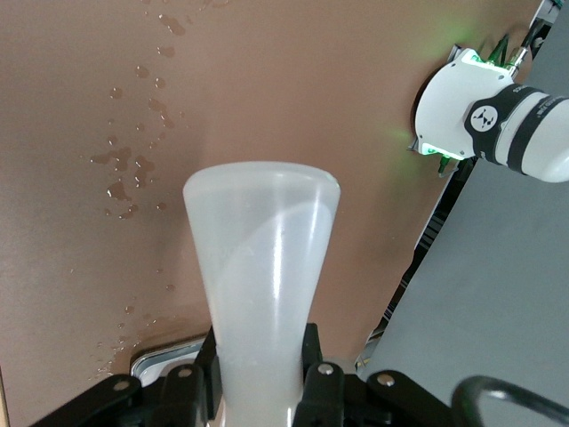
Question: camera to point [87, 382] distance pls
Answer in m. Round it. Answer in a sentence.
Answer: It's 0.50 metres away.

Question: How much distance separates the camera from point [290, 144]? Answer in m. Round it. Answer in a sentence.
Answer: It's roughly 0.49 metres from the lens.

Question: Is it the case that point [244, 288] lies farther from the camera than point [97, 286]? (yes/no)
Answer: no

Question: Judging from the image, how far is point [290, 144] from point [332, 58]? Answer in m. Round it. Tell me briefly.
Answer: ~0.13 metres

Question: What's the depth to point [126, 352]? Answer in m. Round it. Tell me briefly.
Answer: Somewhere near 0.51 metres.

Question: depth from camera for point [200, 120]
Answer in m. Round it. Tell me briefly.
Answer: About 0.40 metres.

